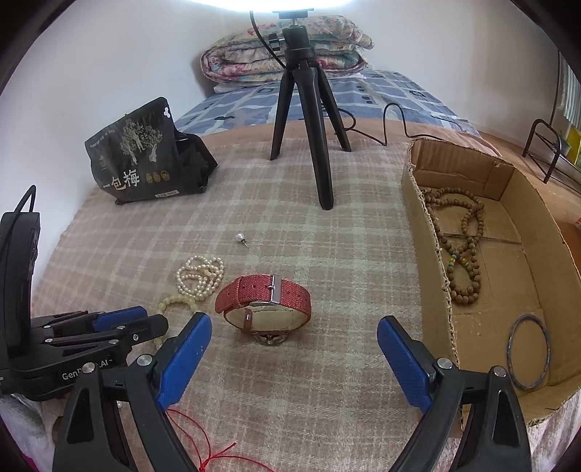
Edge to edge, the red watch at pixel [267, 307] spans 2.3 inches.
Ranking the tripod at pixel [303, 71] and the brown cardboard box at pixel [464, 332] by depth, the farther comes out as the tripod.
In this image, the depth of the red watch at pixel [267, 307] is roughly 4.9 inches.
